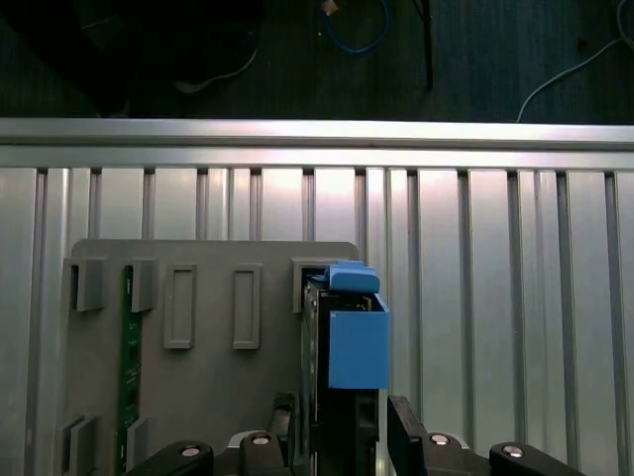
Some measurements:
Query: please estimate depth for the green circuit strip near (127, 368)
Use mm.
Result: Around 254 millimeters
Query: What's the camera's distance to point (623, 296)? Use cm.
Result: Around 30.1 centimeters
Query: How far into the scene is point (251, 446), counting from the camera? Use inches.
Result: Around 4.6 inches
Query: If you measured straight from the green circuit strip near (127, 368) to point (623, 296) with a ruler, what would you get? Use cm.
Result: Around 36.8 centimeters
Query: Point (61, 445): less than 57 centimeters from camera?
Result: Yep
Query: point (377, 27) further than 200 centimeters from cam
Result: Nope
